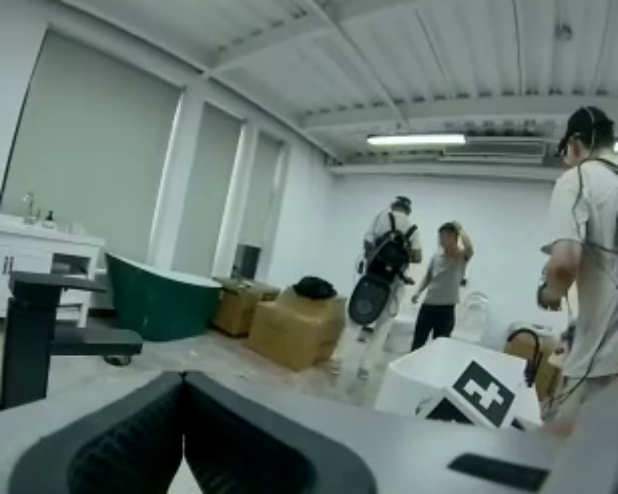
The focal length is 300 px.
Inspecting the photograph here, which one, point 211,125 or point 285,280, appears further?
point 285,280

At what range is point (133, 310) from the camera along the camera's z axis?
7.356 ft

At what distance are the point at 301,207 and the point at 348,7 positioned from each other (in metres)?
3.123

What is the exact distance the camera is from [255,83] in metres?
3.452

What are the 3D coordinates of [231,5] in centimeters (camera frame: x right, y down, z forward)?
(-48.5, -207.8, 212.3)

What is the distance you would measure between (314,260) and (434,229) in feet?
6.388

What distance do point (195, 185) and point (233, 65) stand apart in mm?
1413

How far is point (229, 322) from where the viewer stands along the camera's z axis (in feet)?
10.282

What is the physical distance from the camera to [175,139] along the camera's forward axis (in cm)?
293.4

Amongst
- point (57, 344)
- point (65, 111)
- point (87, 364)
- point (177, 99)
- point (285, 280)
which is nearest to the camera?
point (57, 344)

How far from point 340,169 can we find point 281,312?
9.748ft

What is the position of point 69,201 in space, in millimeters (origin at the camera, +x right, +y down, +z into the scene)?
(-2076, -393, 2075)

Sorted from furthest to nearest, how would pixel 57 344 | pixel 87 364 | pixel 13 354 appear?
pixel 87 364 → pixel 57 344 → pixel 13 354

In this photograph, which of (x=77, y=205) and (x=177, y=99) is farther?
(x=177, y=99)

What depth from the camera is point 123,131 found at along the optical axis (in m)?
2.441

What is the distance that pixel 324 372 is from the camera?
9.604ft

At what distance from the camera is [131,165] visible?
258.2 cm

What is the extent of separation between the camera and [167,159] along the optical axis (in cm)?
294.0

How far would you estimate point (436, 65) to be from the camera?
9.224 feet

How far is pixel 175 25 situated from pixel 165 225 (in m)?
2.110

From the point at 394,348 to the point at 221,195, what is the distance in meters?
3.117

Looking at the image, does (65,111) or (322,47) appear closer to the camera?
(65,111)

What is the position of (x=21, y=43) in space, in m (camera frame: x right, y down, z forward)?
(-2.174, -1.736, 1.371)
